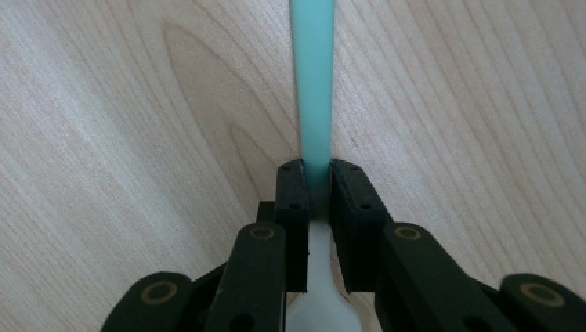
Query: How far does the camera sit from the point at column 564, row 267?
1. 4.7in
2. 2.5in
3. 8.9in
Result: 1
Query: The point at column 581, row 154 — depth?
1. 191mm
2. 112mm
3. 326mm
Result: 2
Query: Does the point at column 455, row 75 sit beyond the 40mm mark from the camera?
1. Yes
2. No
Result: 1
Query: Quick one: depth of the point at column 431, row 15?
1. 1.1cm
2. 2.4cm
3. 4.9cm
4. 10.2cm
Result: 4
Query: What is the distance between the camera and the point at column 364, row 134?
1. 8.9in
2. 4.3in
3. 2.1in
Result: 2
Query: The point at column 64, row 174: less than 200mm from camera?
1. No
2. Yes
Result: 2
